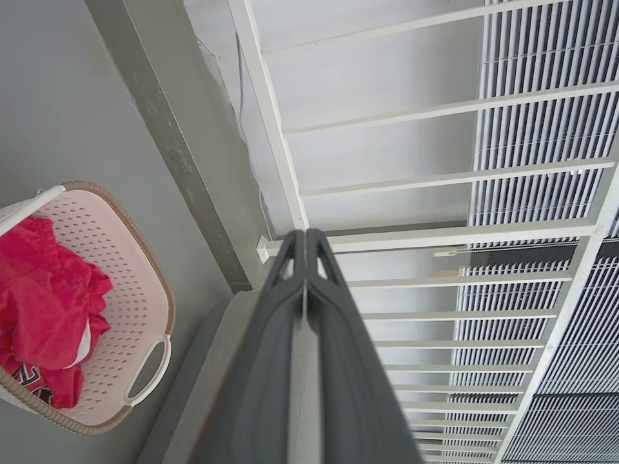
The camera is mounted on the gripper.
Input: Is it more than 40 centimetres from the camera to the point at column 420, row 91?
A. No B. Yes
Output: B
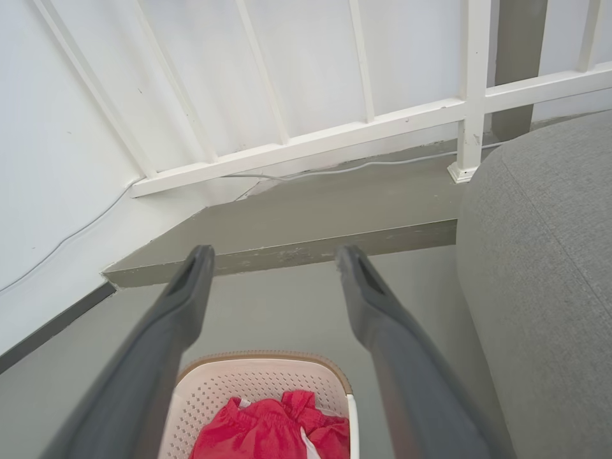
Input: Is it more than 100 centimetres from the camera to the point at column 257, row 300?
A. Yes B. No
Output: B
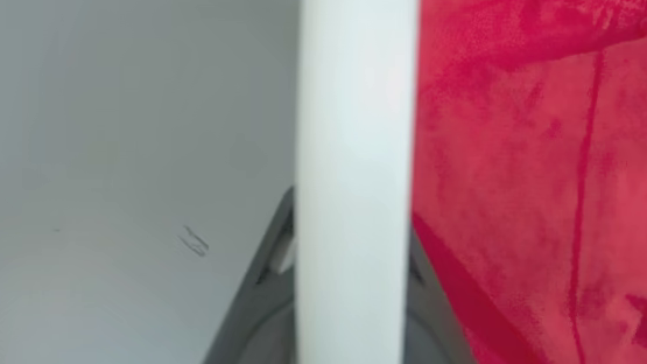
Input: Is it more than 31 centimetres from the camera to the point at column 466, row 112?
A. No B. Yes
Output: A
